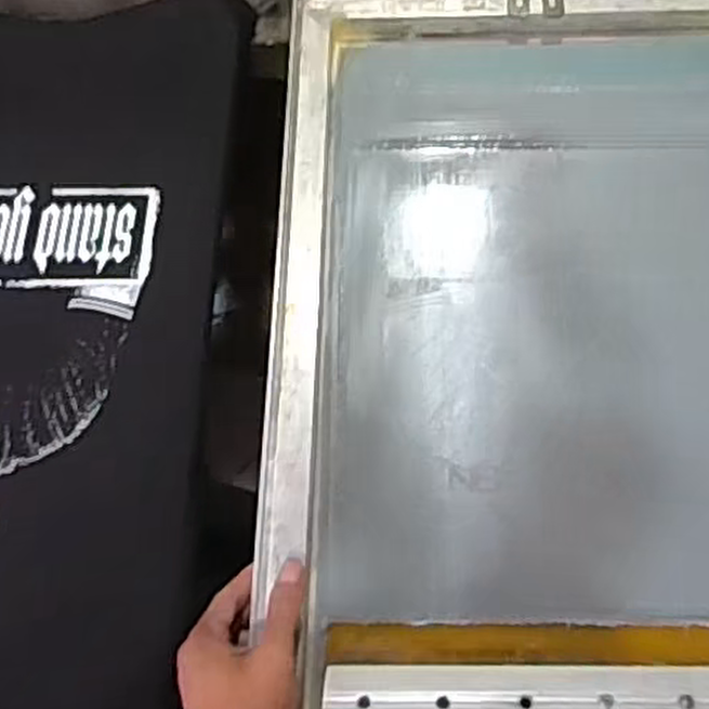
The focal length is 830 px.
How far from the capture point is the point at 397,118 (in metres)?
0.73

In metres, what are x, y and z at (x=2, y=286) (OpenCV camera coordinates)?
(-0.289, -0.060, 0.720)

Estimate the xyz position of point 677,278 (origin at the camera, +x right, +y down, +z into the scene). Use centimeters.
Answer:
(26.7, -6.4, 66.1)

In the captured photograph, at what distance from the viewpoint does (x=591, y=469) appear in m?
0.63

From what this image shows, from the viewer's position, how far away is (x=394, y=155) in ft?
2.38

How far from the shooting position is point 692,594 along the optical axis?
23.18 inches

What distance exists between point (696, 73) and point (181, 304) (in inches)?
19.95

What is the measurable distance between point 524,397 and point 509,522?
9.5cm

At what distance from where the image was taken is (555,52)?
0.75 m

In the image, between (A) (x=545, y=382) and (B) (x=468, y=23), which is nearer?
(A) (x=545, y=382)

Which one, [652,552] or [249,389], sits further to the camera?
[249,389]

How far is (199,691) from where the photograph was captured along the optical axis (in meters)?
0.51

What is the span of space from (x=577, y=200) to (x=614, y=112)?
10.2 centimetres

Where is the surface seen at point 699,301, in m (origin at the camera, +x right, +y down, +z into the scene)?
(0.280, -0.044, 0.648)

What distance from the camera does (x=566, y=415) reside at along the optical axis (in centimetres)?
63.9

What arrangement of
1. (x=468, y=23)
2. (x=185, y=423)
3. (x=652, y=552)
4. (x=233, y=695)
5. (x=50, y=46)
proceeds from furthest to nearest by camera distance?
(x=50, y=46), (x=468, y=23), (x=185, y=423), (x=652, y=552), (x=233, y=695)

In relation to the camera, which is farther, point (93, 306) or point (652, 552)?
point (93, 306)

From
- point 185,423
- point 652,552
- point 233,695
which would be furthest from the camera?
point 185,423

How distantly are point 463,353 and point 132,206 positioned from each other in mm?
318

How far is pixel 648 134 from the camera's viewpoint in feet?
2.35

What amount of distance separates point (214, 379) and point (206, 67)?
0.991ft

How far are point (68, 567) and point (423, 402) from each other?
11.41 inches

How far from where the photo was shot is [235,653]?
524 mm
